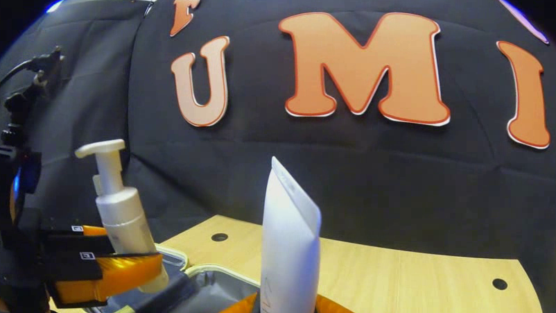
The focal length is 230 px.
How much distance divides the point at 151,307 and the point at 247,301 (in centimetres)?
30.9

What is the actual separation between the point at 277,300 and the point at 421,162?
18.03 inches

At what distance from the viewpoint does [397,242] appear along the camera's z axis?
1.610ft

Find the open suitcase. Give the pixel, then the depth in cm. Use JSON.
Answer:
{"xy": [181, 305], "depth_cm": 30.0}

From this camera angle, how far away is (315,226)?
0.084 meters

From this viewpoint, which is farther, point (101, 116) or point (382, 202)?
point (101, 116)

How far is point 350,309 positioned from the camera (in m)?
0.314

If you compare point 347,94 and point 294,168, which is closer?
point 347,94

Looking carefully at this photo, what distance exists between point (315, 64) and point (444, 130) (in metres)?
0.319

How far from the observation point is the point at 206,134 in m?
0.671

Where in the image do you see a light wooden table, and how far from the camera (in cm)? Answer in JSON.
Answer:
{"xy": [423, 302], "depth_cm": 28.7}

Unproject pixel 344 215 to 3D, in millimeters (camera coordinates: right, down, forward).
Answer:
(176, 170, 543)

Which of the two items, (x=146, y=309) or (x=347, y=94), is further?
(x=347, y=94)

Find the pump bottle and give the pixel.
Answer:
(122, 212)

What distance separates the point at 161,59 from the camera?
0.707 m

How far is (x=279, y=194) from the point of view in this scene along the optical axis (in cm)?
9.2

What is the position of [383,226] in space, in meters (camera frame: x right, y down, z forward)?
(0.274, 0.193, 0.499)

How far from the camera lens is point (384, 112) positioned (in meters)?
0.422

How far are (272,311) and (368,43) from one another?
1.710 feet

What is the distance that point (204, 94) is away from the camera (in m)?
0.637
